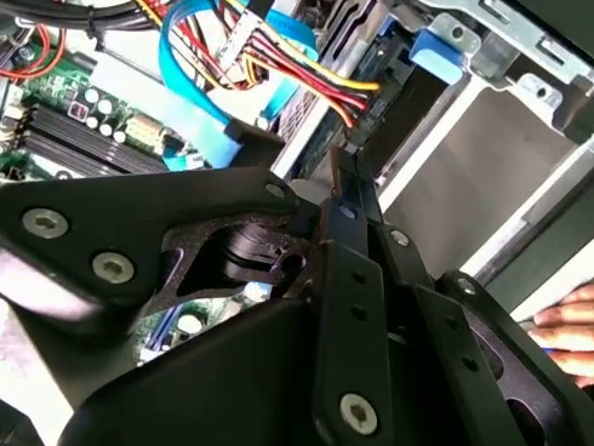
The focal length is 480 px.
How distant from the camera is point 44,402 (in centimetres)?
6.8

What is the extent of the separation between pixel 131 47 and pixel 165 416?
280mm

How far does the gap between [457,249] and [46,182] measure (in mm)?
193

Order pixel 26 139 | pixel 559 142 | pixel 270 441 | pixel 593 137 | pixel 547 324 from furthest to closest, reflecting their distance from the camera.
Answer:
pixel 547 324
pixel 26 139
pixel 559 142
pixel 593 137
pixel 270 441

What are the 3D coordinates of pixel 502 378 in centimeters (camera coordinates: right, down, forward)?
(4.6, 3.5, 10.7)

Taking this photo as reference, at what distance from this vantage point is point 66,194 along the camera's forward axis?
8.0 centimetres

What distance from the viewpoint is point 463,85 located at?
158 millimetres

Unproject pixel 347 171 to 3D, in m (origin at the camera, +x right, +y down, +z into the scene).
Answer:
(0.015, -0.016, 0.146)

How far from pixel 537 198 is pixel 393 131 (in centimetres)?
5.6

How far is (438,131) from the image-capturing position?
16.6 centimetres

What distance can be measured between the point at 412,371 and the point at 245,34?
0.338ft

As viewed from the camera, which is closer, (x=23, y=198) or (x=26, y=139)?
(x=23, y=198)

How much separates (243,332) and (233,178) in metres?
0.041

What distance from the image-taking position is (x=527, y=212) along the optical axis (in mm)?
168

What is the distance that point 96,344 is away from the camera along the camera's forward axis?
0.072 m

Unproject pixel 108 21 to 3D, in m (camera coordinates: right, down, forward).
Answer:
(-0.095, -0.102, 0.240)

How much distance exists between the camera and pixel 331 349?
0.074 meters

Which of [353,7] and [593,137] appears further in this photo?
[353,7]

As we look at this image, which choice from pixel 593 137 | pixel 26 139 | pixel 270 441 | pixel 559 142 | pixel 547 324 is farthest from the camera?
pixel 547 324

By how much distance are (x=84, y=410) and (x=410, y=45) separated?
0.136 m

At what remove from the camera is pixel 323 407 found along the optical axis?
0.209ft

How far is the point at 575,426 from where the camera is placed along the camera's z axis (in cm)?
8.8

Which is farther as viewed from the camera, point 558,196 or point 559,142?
point 559,142
